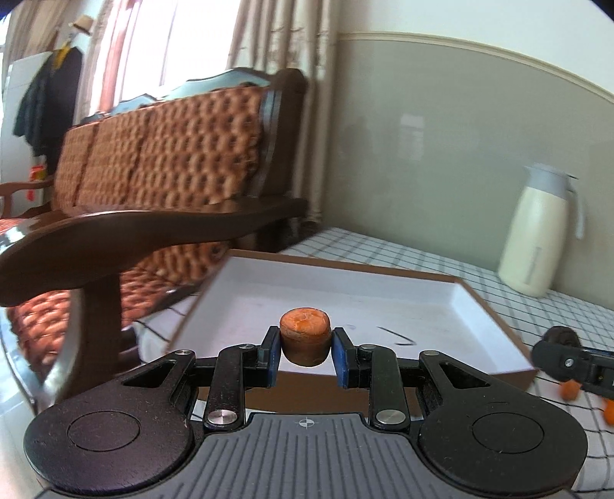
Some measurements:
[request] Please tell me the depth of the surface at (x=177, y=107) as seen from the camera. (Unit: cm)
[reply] ~69.8 centimeters.
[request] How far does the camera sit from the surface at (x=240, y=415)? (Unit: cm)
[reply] ~6.1 centimeters.
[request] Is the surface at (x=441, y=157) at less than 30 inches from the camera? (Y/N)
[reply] Y.
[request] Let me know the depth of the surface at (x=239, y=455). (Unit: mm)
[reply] ~48 millimeters.
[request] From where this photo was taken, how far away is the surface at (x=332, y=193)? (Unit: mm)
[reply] ~750 millimeters.
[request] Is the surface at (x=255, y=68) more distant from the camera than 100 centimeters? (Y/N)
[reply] N.
